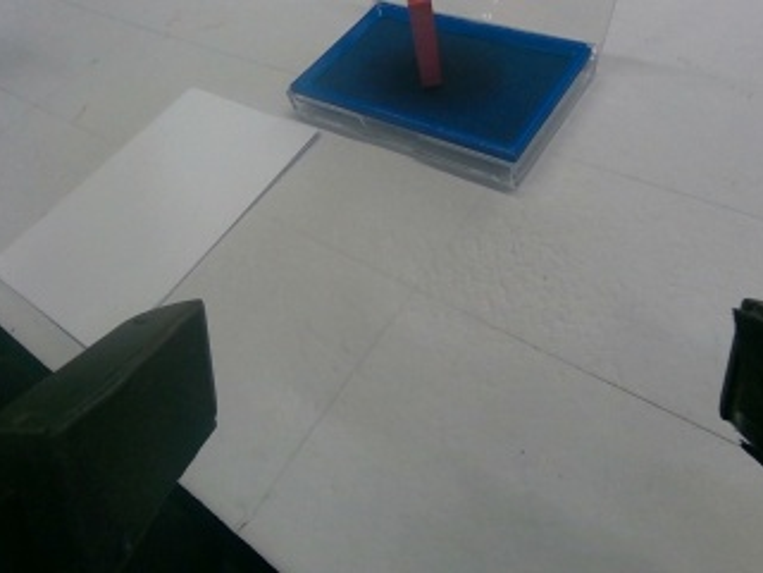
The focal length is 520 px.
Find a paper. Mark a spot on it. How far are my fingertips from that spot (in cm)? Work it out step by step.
Where the fingertips would meet: pixel (459, 325), depth ≈ 11.2 cm
Paper: pixel (106, 256), depth ≈ 25.0 cm
Ahead = object depth − fingertip depth = 25.0 − 11.2 = 13.8 cm
Right of the fingertips ≈ -16.0 cm
Down from the fingertips ≈ -2.3 cm
Straight-line distance = √(ahead² + right² + down²) = √(13.8² + (-16.0)² + (-2.3)²) = 21.3 cm
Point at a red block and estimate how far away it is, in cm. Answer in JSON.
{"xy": [427, 29], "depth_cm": 22.9}
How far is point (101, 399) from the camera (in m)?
0.062
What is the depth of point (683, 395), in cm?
17.2
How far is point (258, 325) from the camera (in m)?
0.213
